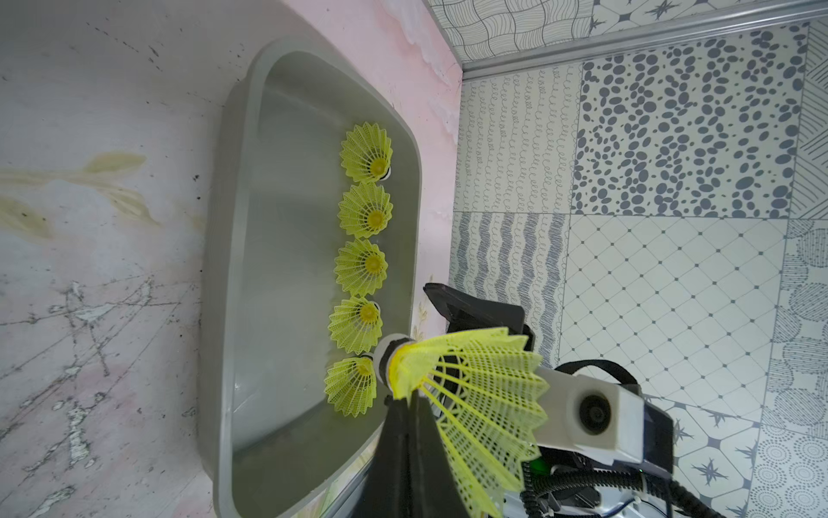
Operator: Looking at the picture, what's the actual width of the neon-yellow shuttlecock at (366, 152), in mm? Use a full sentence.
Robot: The estimated width of the neon-yellow shuttlecock at (366, 152) is 58 mm.
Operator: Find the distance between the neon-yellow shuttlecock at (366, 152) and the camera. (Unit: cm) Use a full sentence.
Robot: The depth of the neon-yellow shuttlecock at (366, 152) is 34.3 cm.
